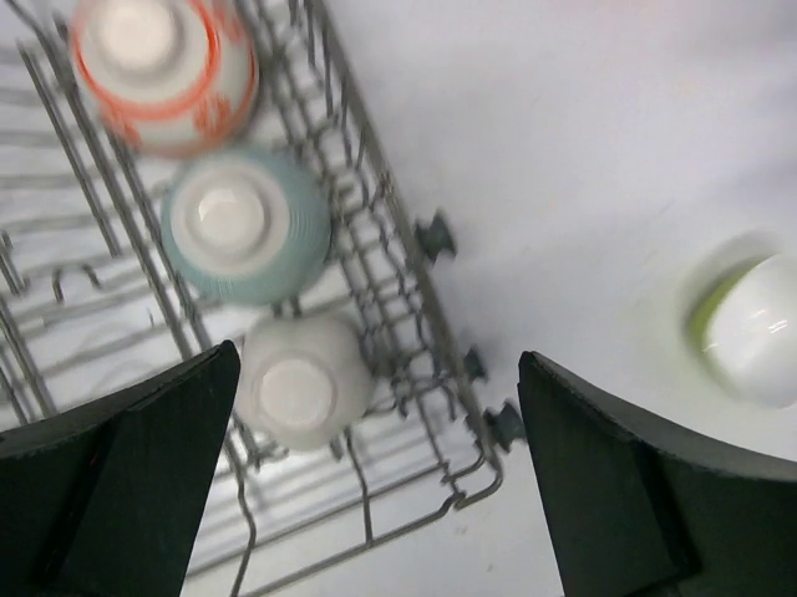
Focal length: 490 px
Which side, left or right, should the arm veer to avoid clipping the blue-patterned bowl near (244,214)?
right

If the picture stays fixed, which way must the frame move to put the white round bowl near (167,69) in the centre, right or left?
left

